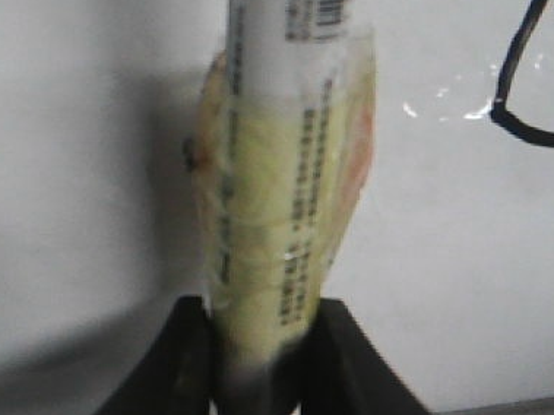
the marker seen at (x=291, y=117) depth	0.088 m
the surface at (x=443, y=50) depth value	0.143 m
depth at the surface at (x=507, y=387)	0.185 m
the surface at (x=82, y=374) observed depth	0.138 m
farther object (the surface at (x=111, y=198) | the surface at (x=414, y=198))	the surface at (x=414, y=198)
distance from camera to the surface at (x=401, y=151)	0.148 m
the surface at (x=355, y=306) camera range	0.158 m
